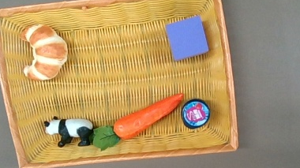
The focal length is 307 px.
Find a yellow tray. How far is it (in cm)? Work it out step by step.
Position in the image: (112, 77)
Edge pixels: (2, 92), (231, 66)
Size in the image = sqrt((231 - 2)^2 + (92 - 66)^2) = 230 px
Actual size ≈ 39.7 cm
Depth = focal length * actual size / size in the image = 307 * 39.7 / 230 = 53.0 cm
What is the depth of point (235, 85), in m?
0.588
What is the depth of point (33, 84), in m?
0.574
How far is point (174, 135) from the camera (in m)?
0.584
